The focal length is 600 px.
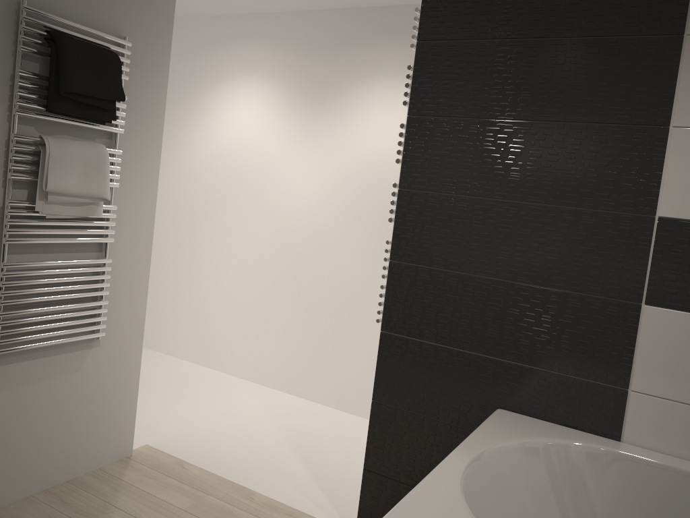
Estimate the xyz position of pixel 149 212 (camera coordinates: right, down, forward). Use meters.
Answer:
(-0.90, -0.13, 2.76)

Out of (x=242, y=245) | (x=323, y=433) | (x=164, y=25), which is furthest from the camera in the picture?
(x=242, y=245)

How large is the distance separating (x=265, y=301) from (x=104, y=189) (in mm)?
1859

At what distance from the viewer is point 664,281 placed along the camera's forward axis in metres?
1.86

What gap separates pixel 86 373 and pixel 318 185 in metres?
1.86

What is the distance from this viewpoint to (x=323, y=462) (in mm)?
3049

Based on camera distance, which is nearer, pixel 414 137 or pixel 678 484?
pixel 678 484

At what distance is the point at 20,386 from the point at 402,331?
59.0 inches

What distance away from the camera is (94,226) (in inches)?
98.9

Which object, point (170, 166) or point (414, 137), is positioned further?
point (170, 166)

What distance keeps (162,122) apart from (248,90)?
150cm

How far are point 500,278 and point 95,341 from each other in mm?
1731

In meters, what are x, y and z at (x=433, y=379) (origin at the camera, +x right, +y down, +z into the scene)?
(0.33, 0.52, 2.24)

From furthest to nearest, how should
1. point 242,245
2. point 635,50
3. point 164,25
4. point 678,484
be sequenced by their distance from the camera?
point 242,245
point 164,25
point 635,50
point 678,484

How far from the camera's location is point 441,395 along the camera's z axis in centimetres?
222

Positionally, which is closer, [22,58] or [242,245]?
[22,58]

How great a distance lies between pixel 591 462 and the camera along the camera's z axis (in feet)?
6.09

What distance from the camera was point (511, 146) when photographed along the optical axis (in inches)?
82.3

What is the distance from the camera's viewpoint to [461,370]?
2.18 meters

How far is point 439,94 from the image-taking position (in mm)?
2219

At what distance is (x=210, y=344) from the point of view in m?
4.34

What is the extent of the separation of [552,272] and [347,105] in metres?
2.11

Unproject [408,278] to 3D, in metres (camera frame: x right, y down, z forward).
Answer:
(0.24, 0.15, 2.28)
